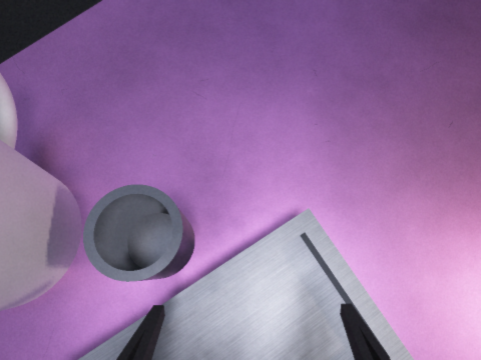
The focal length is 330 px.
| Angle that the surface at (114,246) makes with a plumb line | 0° |
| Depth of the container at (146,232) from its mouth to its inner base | 4cm |
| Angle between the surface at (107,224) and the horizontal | 90° |
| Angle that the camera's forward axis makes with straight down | 16° |
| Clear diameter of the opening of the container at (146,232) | 3cm |
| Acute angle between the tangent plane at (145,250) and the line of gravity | 90° |
